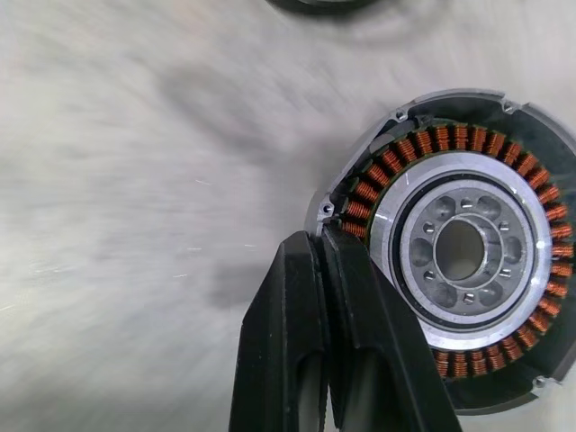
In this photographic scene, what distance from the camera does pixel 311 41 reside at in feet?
0.502

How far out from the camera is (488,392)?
0.336 feet

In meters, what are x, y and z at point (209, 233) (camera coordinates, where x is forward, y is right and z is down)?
(0.130, -0.027, 0.007)

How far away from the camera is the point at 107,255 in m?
0.122

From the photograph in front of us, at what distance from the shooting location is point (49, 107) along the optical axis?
12.6 centimetres

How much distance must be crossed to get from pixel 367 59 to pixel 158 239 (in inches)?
4.66

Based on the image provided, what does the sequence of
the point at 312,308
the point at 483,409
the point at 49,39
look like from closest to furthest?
the point at 312,308
the point at 483,409
the point at 49,39

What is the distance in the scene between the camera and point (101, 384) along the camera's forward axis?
0.375ft

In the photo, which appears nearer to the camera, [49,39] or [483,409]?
[483,409]

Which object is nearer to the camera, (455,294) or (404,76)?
(455,294)

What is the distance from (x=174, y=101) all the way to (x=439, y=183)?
0.100 metres

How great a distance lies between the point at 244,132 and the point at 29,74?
0.262ft

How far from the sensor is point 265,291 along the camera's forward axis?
0.236 ft

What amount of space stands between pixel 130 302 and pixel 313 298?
81mm

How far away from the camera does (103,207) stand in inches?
4.89

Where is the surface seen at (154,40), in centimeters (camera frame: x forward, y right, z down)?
(13.9, -5.1, -6.9)

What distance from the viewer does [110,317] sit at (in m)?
0.118

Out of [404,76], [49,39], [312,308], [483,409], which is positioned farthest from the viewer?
[404,76]

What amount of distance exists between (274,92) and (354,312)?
0.360ft

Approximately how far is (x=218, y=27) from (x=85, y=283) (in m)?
0.112

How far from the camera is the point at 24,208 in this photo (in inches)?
4.68

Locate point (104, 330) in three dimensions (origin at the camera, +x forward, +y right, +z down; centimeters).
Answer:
(11.7, -6.0, 3.8)

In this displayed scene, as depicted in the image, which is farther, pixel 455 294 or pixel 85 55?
pixel 85 55
